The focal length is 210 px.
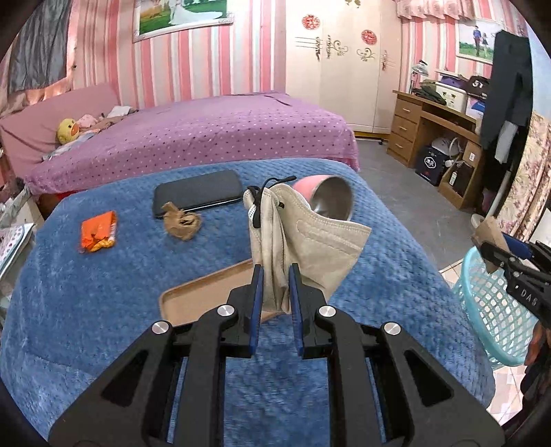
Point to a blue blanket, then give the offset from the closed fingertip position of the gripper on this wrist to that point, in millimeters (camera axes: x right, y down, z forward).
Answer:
(103, 292), offset (-215, 58, 59)

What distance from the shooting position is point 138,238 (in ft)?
0.876

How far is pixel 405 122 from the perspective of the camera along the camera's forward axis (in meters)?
1.644

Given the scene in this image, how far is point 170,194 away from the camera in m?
0.324

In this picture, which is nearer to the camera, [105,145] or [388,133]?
[105,145]

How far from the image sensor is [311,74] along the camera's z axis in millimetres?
1880

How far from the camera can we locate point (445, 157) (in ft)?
4.493

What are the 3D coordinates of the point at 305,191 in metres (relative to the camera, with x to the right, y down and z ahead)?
(0.035, -0.033, 0.251)

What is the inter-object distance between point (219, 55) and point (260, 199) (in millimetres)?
2845

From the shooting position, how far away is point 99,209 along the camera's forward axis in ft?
1.003

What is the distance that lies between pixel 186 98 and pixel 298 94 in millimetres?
1439

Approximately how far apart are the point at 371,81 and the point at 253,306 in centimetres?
281.4

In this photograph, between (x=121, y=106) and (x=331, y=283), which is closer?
(x=331, y=283)

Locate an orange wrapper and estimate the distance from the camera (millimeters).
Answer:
[98, 232], 246 millimeters

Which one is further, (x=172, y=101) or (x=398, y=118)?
(x=172, y=101)

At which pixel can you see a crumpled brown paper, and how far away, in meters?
(181, 224), 0.258 meters

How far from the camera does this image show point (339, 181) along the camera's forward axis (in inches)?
10.30

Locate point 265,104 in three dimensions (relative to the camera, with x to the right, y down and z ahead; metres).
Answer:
(-0.066, -0.759, 1.271)

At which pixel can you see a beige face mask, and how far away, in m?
(310,241), 0.124 m

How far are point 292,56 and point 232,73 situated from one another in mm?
882

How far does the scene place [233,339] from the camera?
64 mm

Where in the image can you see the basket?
(489, 309)

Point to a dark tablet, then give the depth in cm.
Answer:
(196, 193), 32.9 cm
